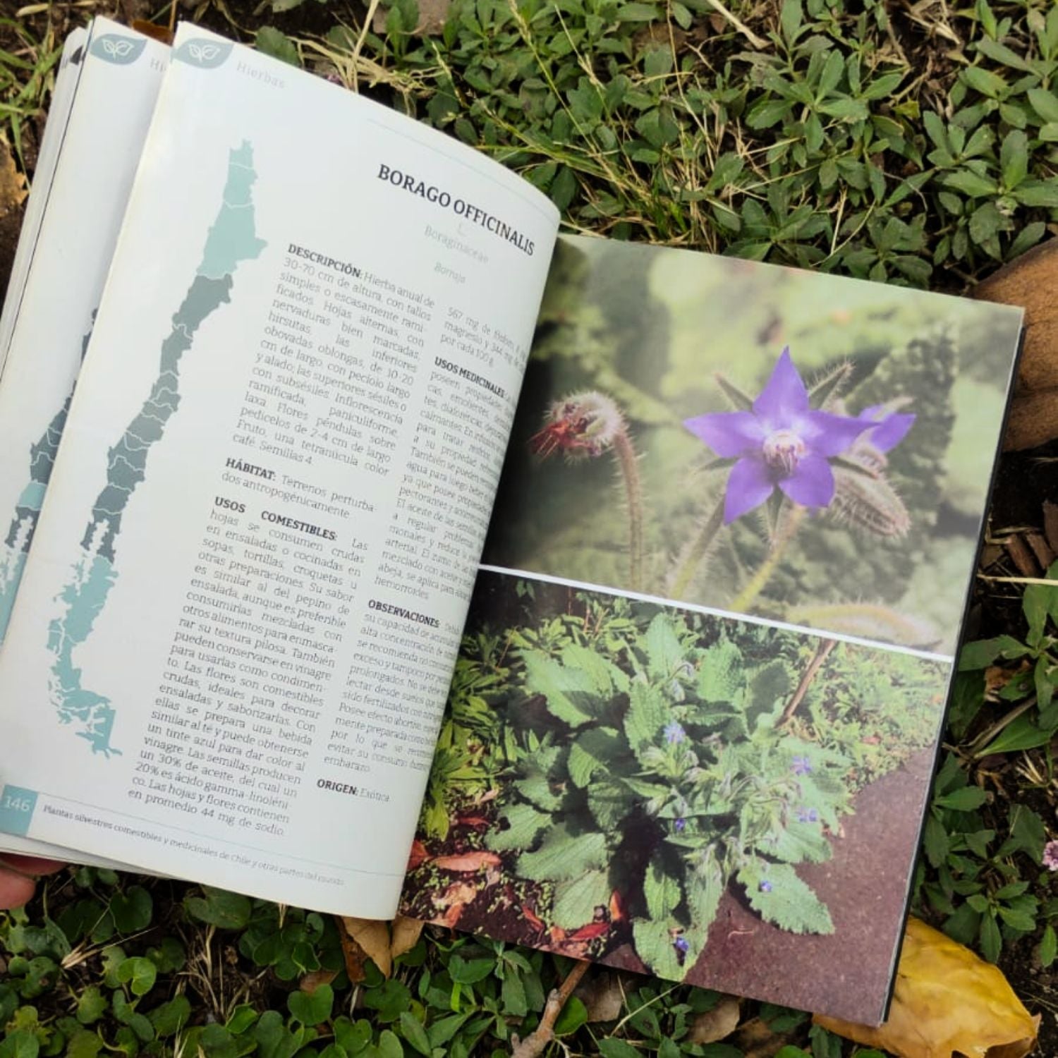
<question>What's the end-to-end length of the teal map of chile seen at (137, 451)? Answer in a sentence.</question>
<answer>It's 0.168 metres long.</answer>
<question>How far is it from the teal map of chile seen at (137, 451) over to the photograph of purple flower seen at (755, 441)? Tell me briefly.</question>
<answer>Looks like 0.184 metres.</answer>
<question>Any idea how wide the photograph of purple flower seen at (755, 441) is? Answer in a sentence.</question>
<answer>It's about 0.144 metres across.</answer>
